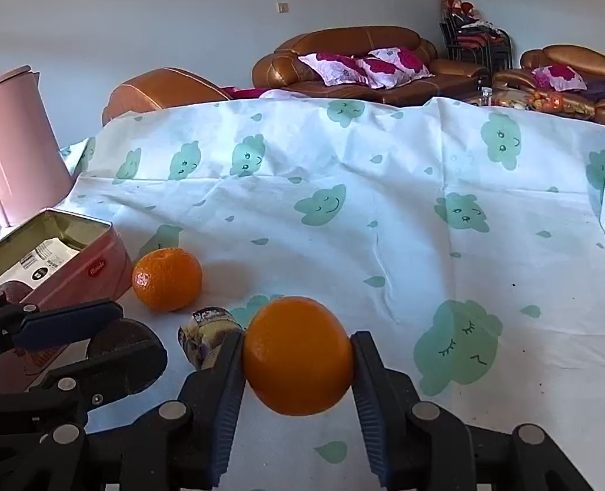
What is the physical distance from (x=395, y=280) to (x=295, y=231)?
0.096 meters

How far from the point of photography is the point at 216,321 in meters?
0.175

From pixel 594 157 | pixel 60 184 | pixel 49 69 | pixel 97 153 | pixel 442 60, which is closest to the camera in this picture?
pixel 594 157

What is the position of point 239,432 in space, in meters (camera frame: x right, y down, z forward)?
(-0.029, 0.088, 0.153)

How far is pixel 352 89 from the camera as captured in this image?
7.169 ft

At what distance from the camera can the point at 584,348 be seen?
6.10 inches

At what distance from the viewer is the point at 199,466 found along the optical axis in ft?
0.209

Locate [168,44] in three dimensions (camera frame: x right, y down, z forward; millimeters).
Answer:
(-940, -1426, 2151)

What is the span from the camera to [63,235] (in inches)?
12.62

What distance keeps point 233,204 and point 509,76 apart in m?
3.446

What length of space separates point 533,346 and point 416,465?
144 mm

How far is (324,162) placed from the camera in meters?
0.387

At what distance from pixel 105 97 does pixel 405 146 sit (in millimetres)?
2395

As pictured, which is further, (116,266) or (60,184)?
(60,184)

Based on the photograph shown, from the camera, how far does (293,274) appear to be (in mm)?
247

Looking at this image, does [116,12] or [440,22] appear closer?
[116,12]

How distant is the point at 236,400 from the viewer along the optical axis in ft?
0.317

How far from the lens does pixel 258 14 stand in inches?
95.82

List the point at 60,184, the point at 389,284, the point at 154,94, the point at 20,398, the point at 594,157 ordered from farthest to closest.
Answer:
1. the point at 154,94
2. the point at 60,184
3. the point at 594,157
4. the point at 389,284
5. the point at 20,398

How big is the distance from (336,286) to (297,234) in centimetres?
7.0

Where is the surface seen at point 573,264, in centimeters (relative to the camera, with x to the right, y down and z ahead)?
(20.1, 1.4, 21.2)

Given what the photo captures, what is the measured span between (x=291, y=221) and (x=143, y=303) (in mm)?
138

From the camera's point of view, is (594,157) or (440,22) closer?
(594,157)
